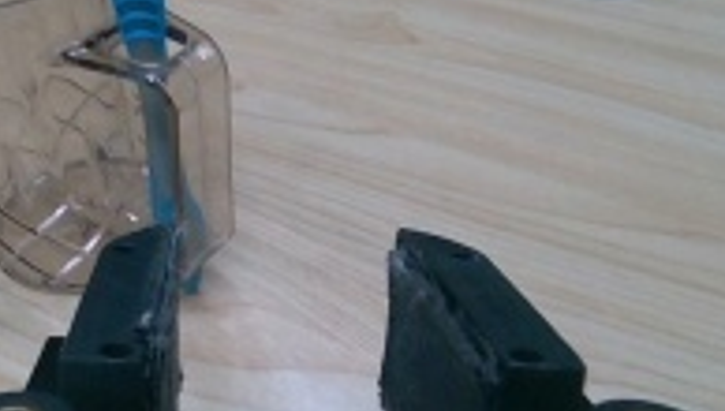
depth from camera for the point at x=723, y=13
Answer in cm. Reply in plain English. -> Relative to the camera, the point at x=723, y=13 sits at a depth of 37.1cm.
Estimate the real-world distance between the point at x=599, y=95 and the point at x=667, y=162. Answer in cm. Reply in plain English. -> Measured in 3D, the distance from the point at x=599, y=95 to the point at x=667, y=162 is 4.3cm.
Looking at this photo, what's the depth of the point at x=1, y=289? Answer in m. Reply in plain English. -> The estimated depth of the point at x=1, y=289 from the camera is 0.247m.
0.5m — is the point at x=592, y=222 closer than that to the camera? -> yes
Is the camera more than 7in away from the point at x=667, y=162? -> yes
